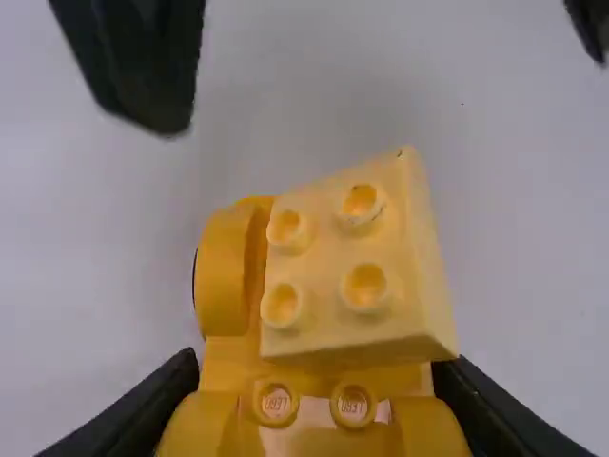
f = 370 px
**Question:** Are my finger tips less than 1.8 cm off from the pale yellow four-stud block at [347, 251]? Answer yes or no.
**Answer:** No

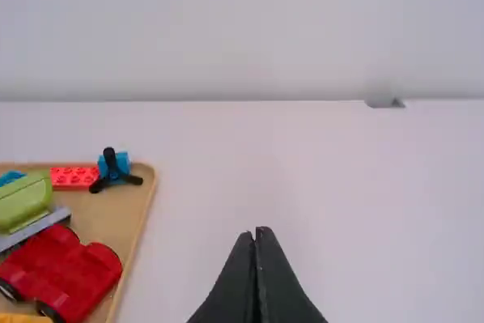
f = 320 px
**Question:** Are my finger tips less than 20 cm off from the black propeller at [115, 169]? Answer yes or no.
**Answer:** No

